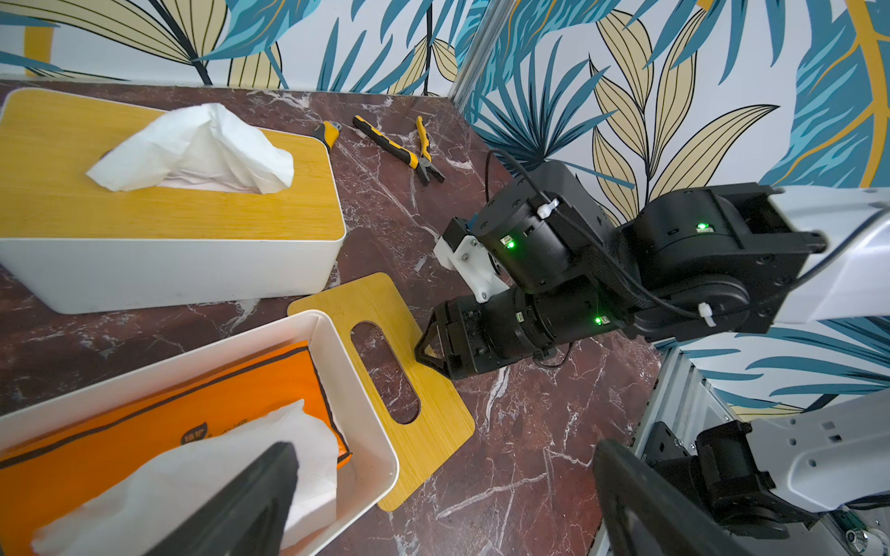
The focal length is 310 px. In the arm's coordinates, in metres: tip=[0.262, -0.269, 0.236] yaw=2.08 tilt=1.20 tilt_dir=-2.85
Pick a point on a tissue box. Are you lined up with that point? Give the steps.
Tissue box: at (100, 249)
Going straight down, the gripper lands at: (340, 498)
Error right in the picture ≈ -0.176 m
Error up in the picture ≈ 0.119 m
Picture right, in the arm's axes = (cos(yaw), sin(yaw)) = (cos(2.08), sin(2.08)) = (-0.487, 0.873)
Picture up, in the arm's axes = (-sin(yaw), cos(yaw)) = (-0.873, -0.487)
Move = error right × picture right + error up × picture up = -0.176 × (-0.487, 0.873) + 0.119 × (-0.873, -0.487) = (-0.018, -0.212) m
Target = tip + move = (0.262, -0.269) + (-0.018, -0.212) = (0.244, -0.481) m
Distance to move = √((-0.018)² + (-0.212)²) = 0.213 m
Lined up (within 0.02 m)? 0.213 ≥ 0.02, so no
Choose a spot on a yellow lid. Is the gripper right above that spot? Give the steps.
Yellow lid: at (187, 213)
Going straight down, the gripper lands at: (340, 498)
Error right in the picture ≈ -0.145 m
Error up in the picture ≈ 0.157 m
Picture right, in the arm's axes = (cos(yaw), sin(yaw)) = (cos(2.08), sin(2.08)) = (-0.487, 0.873)
Picture up, in the arm's axes = (-sin(yaw), cos(yaw)) = (-0.873, -0.487)
Move = error right × picture right + error up × picture up = -0.145 × (-0.487, 0.873) + 0.157 × (-0.873, -0.487) = (-0.066, -0.203) m
Target = tip + move = (0.262, -0.269) + (-0.066, -0.203) = (0.196, -0.472) m
Distance to move = √((-0.066)² + (-0.203)²) = 0.213 m
Lined up (within 0.02 m)? 0.213 ≥ 0.02, so no
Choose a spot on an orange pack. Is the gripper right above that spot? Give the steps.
Orange pack: at (177, 423)
Going straight down, the gripper lands at: (340, 498)
Error right in the picture ≈ -0.097 m
Error up in the picture ≈ 0.031 m
Picture right, in the arm's axes = (cos(yaw), sin(yaw)) = (cos(2.08), sin(2.08)) = (-0.487, 0.873)
Picture up, in the arm's axes = (-sin(yaw), cos(yaw)) = (-0.873, -0.487)
Move = error right × picture right + error up × picture up = -0.097 × (-0.487, 0.873) + 0.031 × (-0.873, -0.487) = (0.020, -0.100) m
Target = tip + move = (0.262, -0.269) + (0.020, -0.100) = (0.282, -0.369) m
Distance to move = √(0.020² + (-0.100)²) = 0.102 m
Lined up (within 0.02 m)? 0.102 ≥ 0.02, so no
